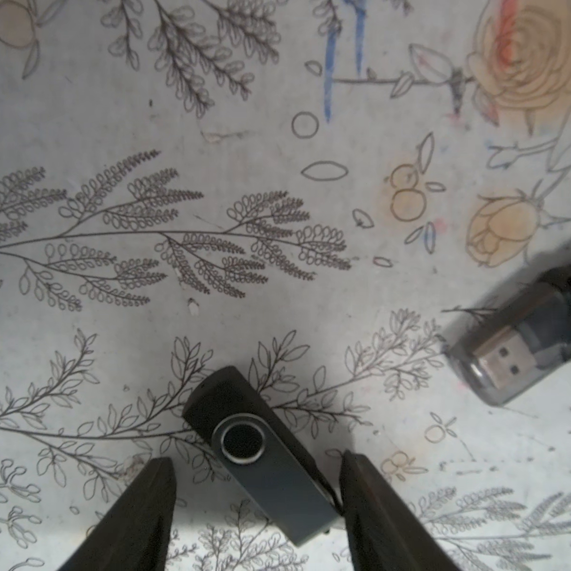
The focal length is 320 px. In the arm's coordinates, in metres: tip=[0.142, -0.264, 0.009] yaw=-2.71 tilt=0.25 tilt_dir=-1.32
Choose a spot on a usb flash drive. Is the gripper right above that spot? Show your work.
Usb flash drive: at (265, 464)
Going straight down, the gripper lands at: (249, 466)
Error right in the image ≈ 0.004 m
Error up in the image ≈ 0.008 m
Image right, in the arm's axes = (cos(yaw), sin(yaw)) = (cos(-2.71), sin(-2.71)) = (-0.908, -0.418)
Image up, in the arm's axes = (-sin(yaw), cos(yaw)) = (0.418, -0.908)
Move = error right · image right + error up · image up = 0.004 · (-0.908, -0.418) + 0.008 · (0.418, -0.908) = (0.000, -0.009) m
Goal = tip + move = (0.142, -0.264) + (0.000, -0.009) = (0.142, -0.273) m
Length of the move = √(0.000² + (-0.009)²) = 0.009 m
Lined up (within 0.02 m)? 0.009 < 0.02, so yes
